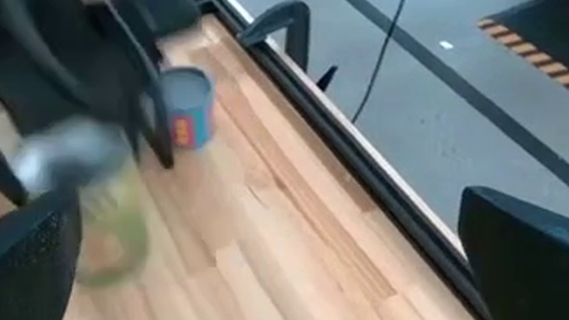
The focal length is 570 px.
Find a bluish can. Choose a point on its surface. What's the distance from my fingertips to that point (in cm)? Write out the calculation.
Where the fingertips would meet: at (280, 208), depth ~ 10.9 cm
Bluish can: at (185, 81), depth ~ 57.0 cm
Forward = object depth - fingertip depth = 57.0 - 10.9 = 46.1 cm
Right of the fingertips ~ -5.0 cm
Down from the fingertips ~ -4.7 cm
Straight-line distance = sqrt(forward**2 + right**2 + down**2) = sqrt(46.1**2 + (-5.0)**2 + (-4.7)**2) = 46.6 cm
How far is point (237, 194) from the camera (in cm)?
53.9
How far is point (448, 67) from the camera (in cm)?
203.2
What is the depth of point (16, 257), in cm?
7.9
